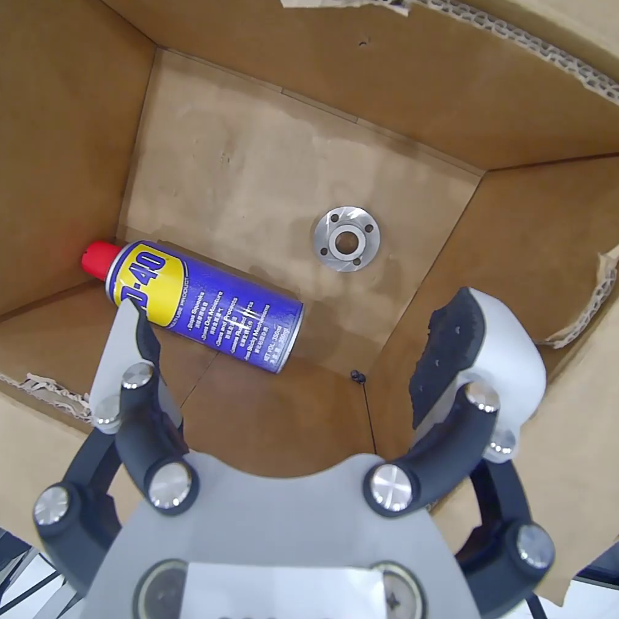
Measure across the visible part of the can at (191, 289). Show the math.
Actual span ≈ 6.2 cm
Opposite edges: (175, 332), (203, 262)
Span in the image = √((203 − 175)² + (332 − 262)²) = 75 px
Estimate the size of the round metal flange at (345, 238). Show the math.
Actual span ≈ 5.7 cm
Opposite edges: (313, 238), (379, 238)
Span in the image = 379 − 313 = 66 px
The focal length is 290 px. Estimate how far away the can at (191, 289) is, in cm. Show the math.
Distance from the camera = focal length × actual span ÷ span in the image = 290 × 6.2 ÷ 75 = 24.0 cm
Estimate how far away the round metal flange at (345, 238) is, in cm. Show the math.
Distance from the camera = focal length × actual span ÷ span in the image = 290 × 5.7 ÷ 66 = 25.0 cm
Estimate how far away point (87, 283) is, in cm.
26.6
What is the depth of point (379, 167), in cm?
24.1
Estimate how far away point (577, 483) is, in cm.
13.3
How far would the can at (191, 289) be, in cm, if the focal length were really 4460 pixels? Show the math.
Distance from the camera = focal length × actual span ÷ span in the image = 4460 × 6.2 ÷ 75 = 368.7 cm
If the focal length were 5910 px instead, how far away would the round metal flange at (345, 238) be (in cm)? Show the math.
Distance from the camera = focal length × actual span ÷ span in the image = 5910 × 5.7 ÷ 66 = 510.4 cm
